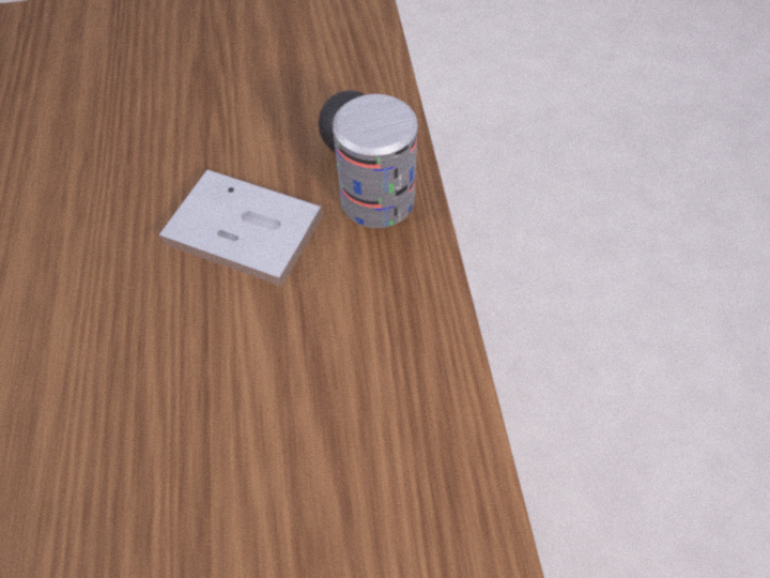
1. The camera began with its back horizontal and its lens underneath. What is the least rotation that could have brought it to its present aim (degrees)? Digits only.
32
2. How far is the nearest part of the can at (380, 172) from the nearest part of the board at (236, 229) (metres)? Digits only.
0.02
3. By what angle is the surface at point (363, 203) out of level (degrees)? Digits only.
90
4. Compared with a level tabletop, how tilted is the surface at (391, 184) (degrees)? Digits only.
90
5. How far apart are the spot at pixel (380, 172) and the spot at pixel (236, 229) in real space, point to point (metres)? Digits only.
0.15
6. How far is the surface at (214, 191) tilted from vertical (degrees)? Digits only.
90
